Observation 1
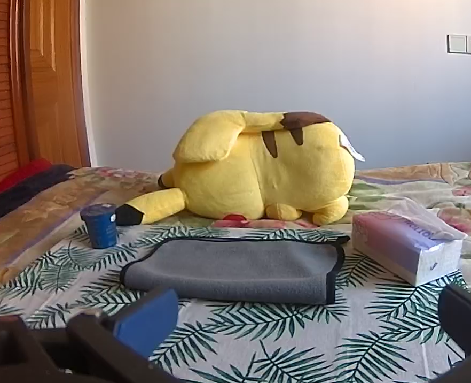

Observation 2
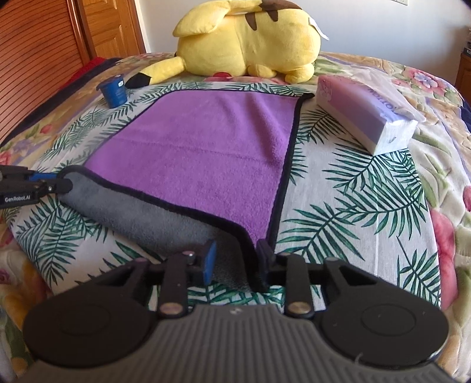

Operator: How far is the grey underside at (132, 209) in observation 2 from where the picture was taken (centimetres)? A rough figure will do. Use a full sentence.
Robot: The grey underside at (132, 209) in observation 2 sits about 20 cm away.
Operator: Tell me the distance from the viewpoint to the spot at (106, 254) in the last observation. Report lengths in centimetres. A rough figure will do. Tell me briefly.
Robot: Close to 18 cm.
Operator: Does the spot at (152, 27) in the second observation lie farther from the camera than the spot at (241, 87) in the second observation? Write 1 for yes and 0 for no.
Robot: 1
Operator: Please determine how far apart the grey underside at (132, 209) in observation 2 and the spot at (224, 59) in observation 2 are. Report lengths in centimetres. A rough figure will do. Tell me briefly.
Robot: Best guess: 44 cm.
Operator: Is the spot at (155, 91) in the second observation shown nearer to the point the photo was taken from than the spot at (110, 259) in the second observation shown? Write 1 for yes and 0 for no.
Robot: 0
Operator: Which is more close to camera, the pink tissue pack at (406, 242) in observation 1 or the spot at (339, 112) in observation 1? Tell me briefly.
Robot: Should be the pink tissue pack at (406, 242) in observation 1.
